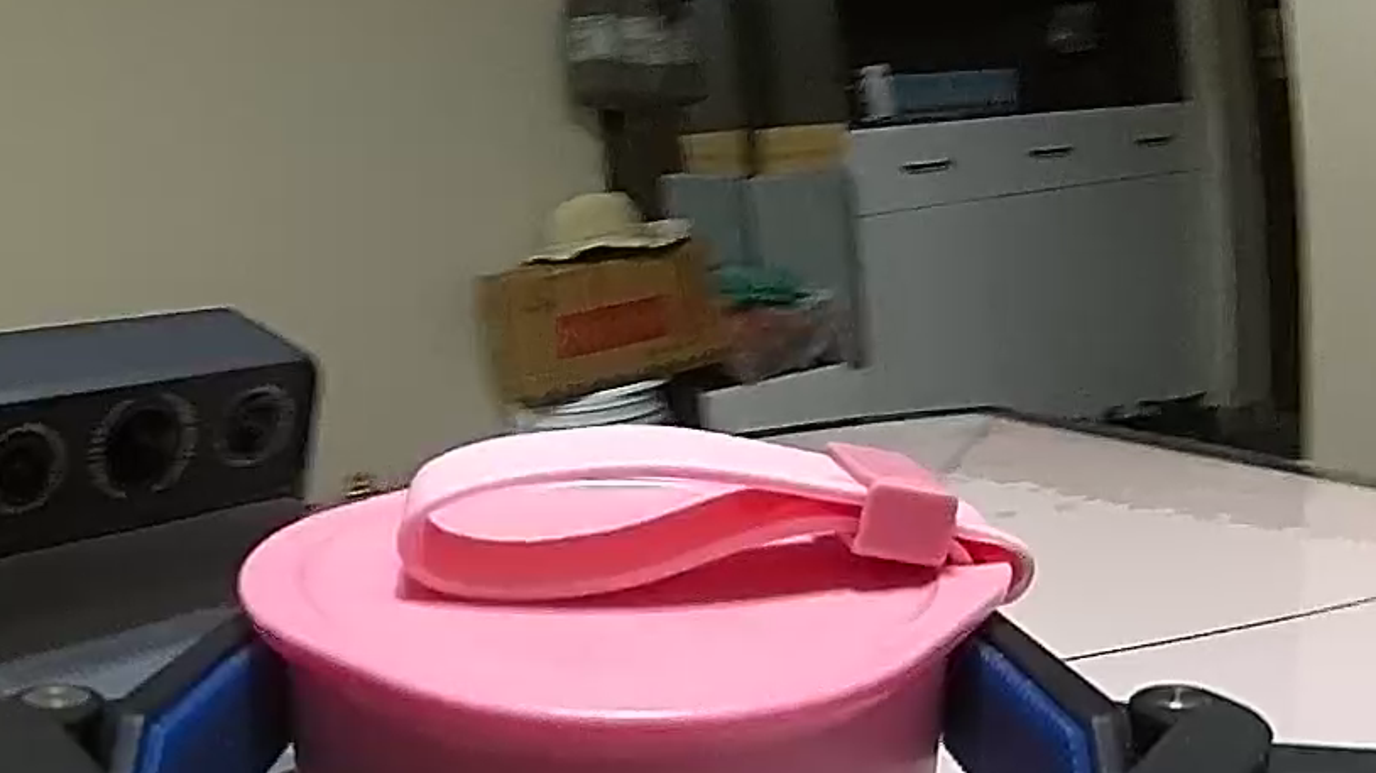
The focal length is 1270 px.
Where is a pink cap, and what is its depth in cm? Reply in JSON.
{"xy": [621, 680], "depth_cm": 11.2}
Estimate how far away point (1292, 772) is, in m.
0.092
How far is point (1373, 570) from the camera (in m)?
0.472
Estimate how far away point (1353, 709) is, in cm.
36.8
